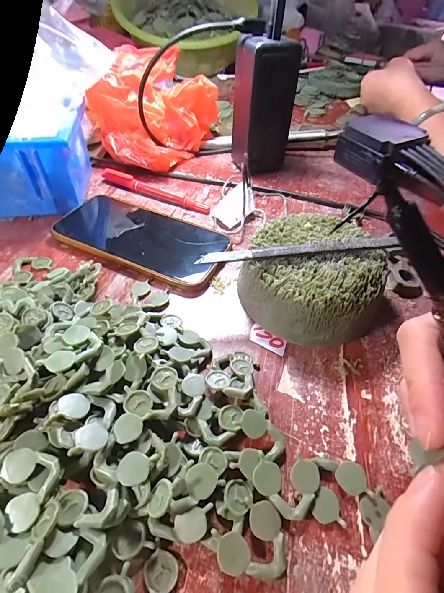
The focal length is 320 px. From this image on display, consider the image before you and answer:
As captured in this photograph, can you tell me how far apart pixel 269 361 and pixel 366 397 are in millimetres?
65

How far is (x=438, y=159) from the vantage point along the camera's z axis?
0.363 meters

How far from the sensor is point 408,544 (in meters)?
0.085

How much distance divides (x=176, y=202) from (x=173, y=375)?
0.717ft

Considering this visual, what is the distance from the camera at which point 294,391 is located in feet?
0.691

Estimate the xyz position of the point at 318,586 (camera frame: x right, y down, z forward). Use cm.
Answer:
(4.3, 13.0, 14.6)

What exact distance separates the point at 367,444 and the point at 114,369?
0.153 m

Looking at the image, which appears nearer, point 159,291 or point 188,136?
point 159,291

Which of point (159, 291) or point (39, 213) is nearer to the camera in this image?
point (159, 291)

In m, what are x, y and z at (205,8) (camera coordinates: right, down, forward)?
(-0.031, -0.548, 0.618)

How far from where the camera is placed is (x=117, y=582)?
138 mm

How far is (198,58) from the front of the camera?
587 millimetres

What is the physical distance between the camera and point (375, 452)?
186 mm

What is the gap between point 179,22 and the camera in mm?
604

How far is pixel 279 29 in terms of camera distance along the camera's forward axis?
0.312 metres

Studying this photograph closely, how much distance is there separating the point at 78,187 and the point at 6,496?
0.271 metres

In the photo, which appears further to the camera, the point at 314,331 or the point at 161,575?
the point at 314,331

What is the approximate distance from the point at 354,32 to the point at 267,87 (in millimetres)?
624

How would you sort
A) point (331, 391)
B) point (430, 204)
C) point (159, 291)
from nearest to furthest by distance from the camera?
1. point (331, 391)
2. point (159, 291)
3. point (430, 204)

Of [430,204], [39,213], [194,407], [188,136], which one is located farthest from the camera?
[188,136]

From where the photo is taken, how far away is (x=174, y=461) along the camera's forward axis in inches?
6.50

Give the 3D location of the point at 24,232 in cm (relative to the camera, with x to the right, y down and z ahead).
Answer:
(-19.2, -6.3, 31.6)

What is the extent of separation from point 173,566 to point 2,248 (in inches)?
11.35
